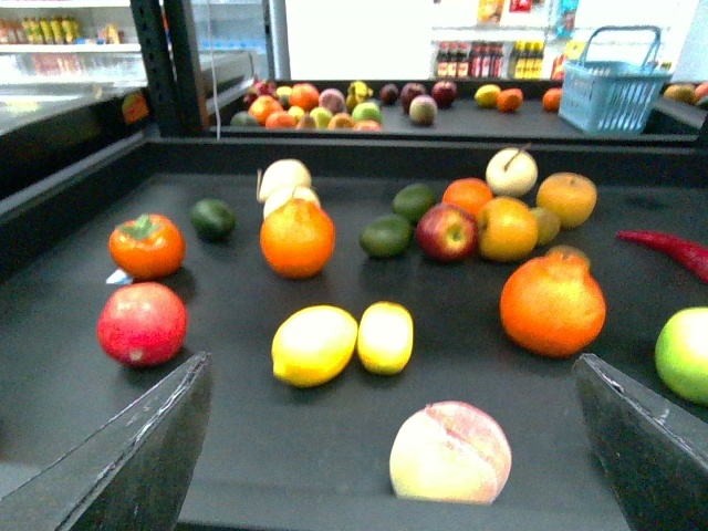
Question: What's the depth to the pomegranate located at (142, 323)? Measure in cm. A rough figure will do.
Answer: 41 cm.

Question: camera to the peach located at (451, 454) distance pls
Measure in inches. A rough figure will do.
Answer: 11 in.

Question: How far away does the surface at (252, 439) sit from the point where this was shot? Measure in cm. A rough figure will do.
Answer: 38 cm.

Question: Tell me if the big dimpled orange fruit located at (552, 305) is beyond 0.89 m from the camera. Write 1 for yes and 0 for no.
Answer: 0

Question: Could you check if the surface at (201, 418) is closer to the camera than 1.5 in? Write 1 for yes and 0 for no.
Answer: 0

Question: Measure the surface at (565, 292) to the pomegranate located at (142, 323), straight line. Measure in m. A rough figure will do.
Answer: 0.41 m.

